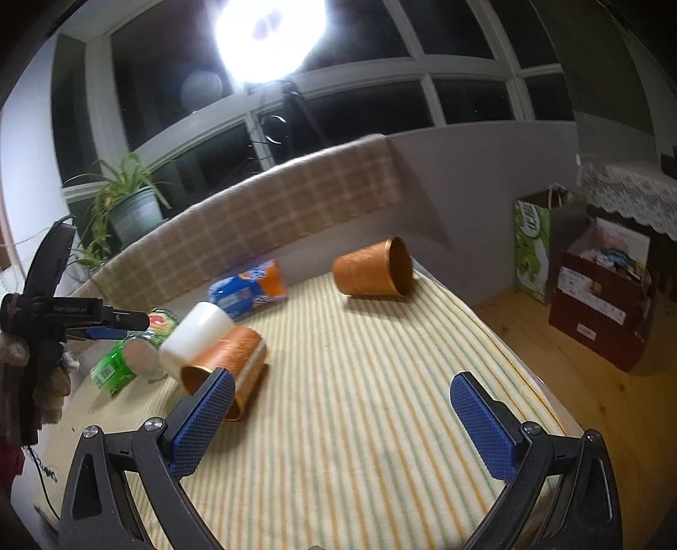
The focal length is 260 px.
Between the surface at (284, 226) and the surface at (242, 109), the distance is 35 in.
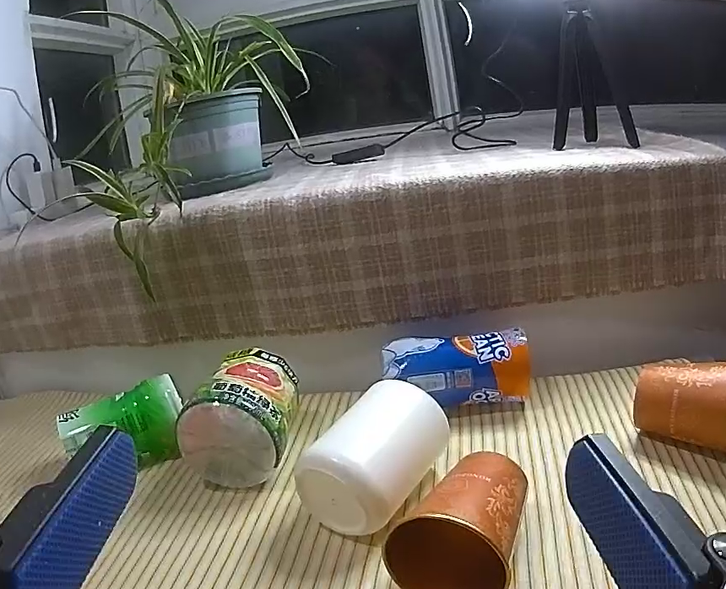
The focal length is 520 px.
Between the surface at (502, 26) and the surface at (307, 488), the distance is 44 in.
